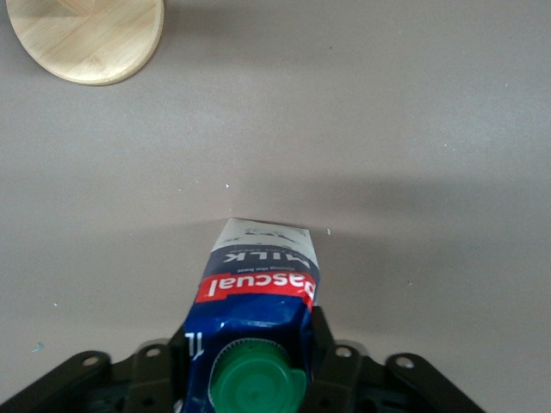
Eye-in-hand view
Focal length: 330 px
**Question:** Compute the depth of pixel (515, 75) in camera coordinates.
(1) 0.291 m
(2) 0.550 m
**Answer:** (1)

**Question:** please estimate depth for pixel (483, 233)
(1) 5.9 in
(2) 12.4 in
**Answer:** (2)

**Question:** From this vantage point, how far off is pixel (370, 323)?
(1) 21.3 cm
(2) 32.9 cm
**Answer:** (2)

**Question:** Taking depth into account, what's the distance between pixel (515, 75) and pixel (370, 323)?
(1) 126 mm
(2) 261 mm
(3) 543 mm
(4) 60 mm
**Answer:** (2)

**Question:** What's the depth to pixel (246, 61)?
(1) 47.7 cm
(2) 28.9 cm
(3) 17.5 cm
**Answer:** (2)

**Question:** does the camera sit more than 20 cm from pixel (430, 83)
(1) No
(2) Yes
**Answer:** (2)

